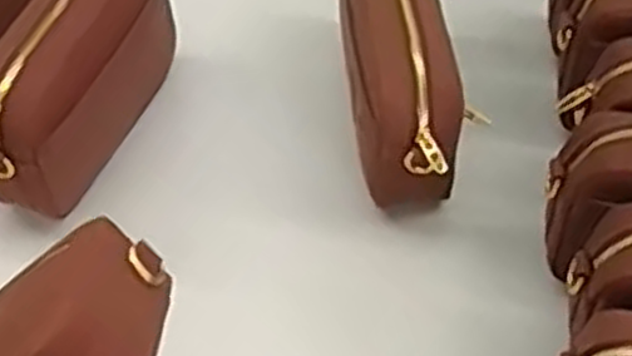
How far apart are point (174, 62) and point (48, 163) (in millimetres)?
171

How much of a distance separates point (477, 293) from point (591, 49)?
17.6 cm

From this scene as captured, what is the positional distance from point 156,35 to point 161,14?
1.7 centimetres

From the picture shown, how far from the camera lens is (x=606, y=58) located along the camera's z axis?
0.589m

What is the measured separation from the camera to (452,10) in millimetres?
749

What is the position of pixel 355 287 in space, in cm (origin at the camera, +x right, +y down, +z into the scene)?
(2.6, 7.4, 61.8)

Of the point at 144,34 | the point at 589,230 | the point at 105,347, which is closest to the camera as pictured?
the point at 105,347

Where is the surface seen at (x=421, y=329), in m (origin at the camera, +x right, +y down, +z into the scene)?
(0.070, 0.099, 0.606)

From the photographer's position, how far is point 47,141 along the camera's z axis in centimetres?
58.4

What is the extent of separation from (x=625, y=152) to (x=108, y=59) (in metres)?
0.334

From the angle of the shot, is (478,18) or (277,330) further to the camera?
(478,18)

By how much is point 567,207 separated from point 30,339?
316 mm

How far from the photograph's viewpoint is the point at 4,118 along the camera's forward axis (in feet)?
1.877

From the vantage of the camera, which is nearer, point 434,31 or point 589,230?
point 589,230

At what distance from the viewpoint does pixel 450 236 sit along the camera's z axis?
64.0 centimetres

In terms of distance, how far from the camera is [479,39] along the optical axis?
732 mm

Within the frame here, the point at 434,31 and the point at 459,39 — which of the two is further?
the point at 459,39

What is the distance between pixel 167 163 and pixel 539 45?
30.0 centimetres

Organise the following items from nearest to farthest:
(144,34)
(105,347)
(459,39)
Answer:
(105,347), (144,34), (459,39)

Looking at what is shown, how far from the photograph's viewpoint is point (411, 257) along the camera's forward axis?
2.072ft

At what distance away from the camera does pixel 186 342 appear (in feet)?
1.894

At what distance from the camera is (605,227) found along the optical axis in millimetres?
516

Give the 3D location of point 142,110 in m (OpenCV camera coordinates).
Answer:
(-0.134, -0.052, 0.710)
